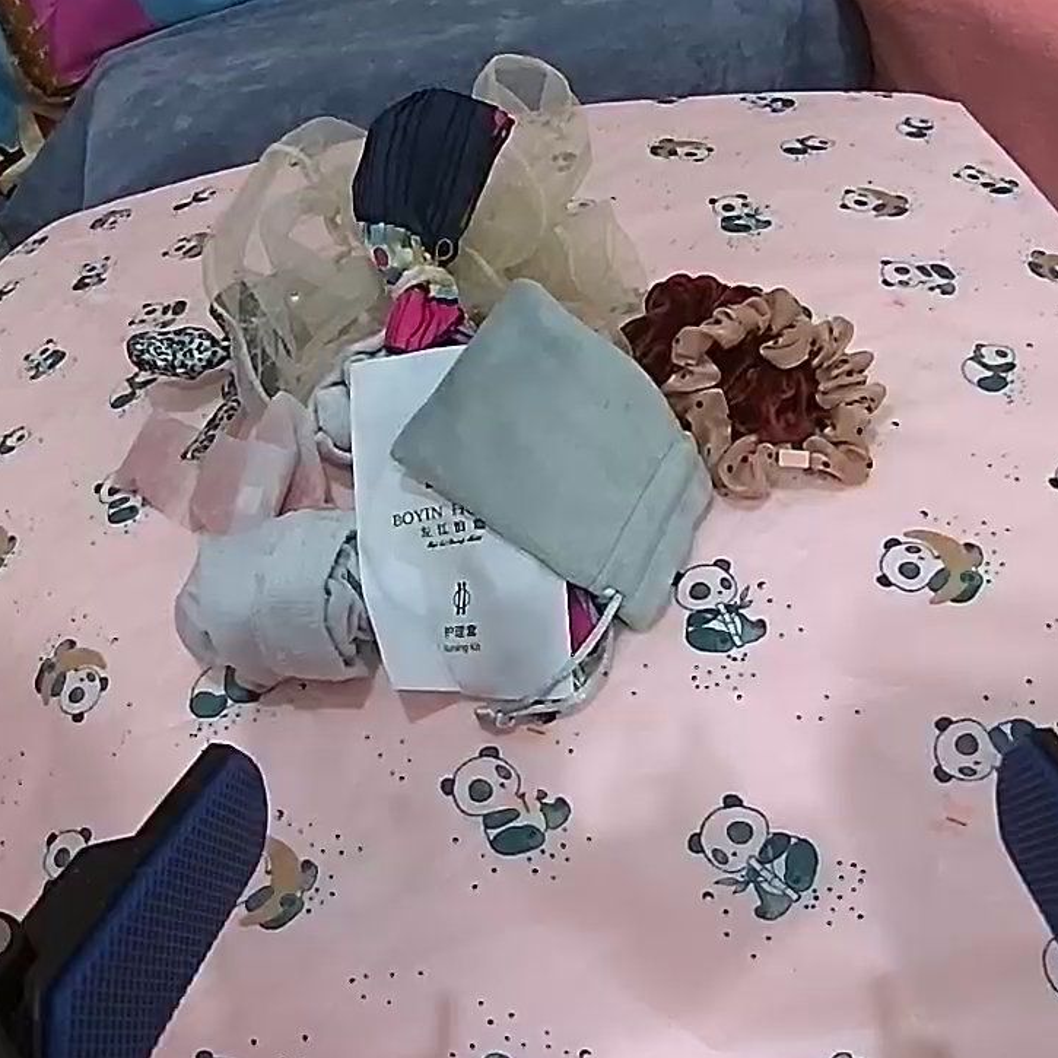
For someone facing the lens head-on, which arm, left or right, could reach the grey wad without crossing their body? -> right
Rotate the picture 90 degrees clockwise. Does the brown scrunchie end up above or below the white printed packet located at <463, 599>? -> below
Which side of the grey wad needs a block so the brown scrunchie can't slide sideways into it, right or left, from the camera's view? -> right
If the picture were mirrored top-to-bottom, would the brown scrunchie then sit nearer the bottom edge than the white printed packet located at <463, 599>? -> yes
